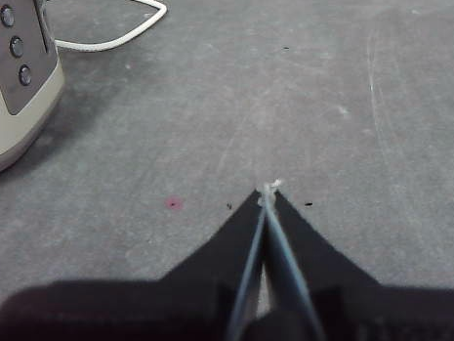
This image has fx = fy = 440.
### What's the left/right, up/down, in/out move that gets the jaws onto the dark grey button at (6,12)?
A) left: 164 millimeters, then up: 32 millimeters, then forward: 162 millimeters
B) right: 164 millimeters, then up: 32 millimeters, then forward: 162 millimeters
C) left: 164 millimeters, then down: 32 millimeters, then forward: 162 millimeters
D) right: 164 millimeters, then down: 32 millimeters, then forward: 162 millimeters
A

